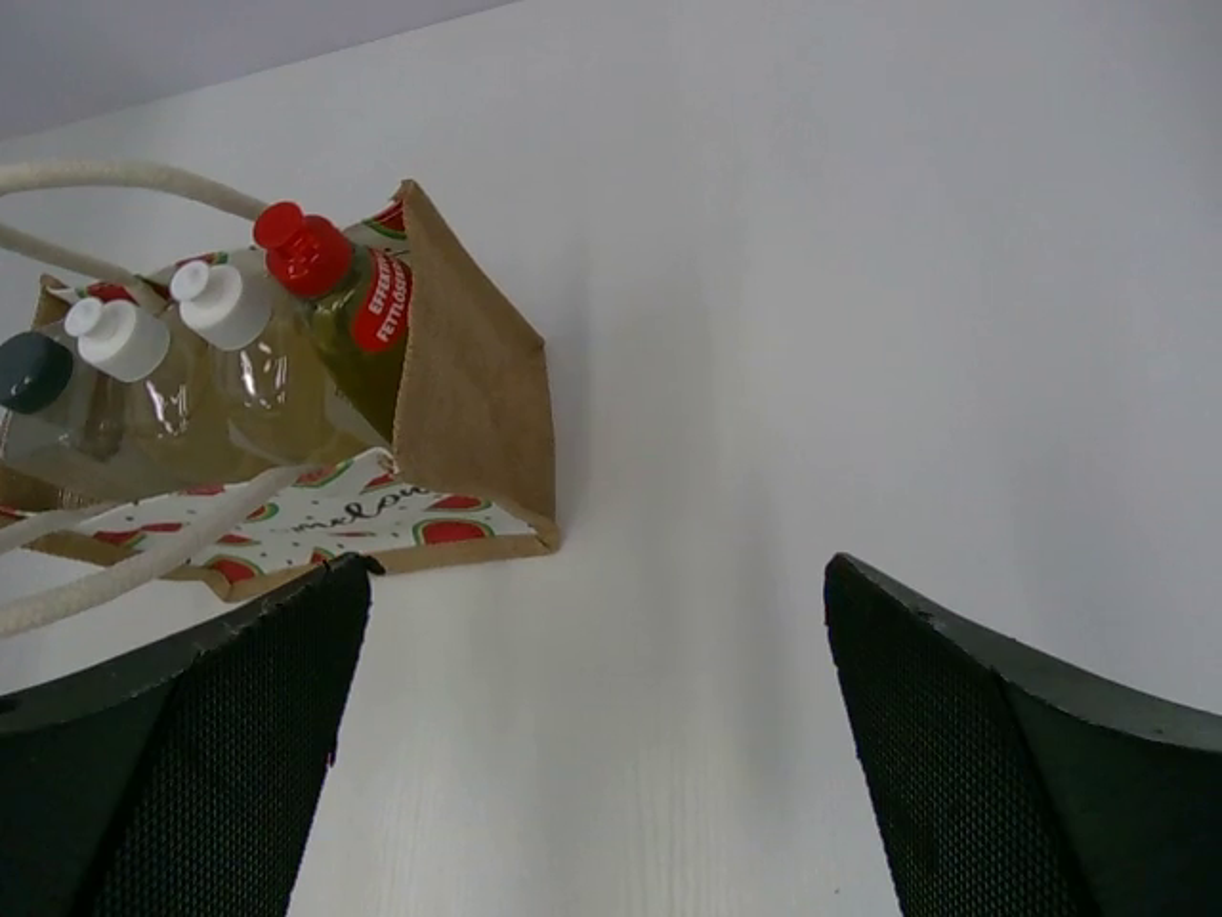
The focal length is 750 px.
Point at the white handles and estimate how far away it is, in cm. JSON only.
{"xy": [115, 182], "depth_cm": 25.4}
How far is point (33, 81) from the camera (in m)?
0.67
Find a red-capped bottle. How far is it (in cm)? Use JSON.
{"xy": [335, 287], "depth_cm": 28.0}
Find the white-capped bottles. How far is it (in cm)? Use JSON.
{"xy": [220, 306], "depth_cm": 29.3}
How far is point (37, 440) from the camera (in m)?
0.32
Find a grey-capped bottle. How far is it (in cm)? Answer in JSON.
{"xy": [29, 373], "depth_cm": 31.2}
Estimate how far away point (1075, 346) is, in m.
0.38
